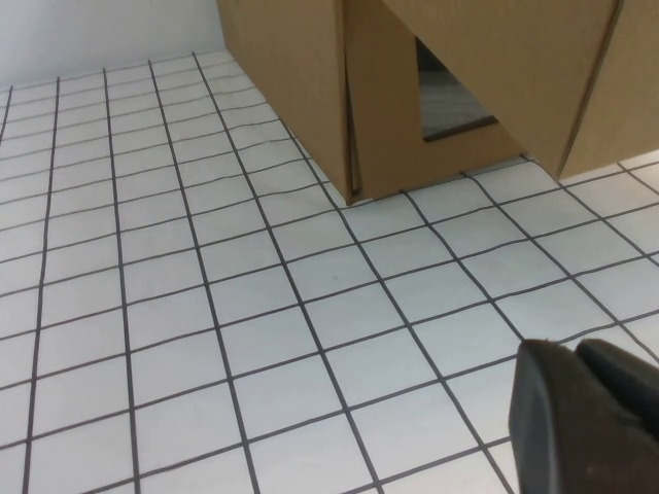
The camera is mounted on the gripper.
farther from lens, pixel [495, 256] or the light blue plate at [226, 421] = No light blue plate visible
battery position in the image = Can't see any battery
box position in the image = [310, 93]
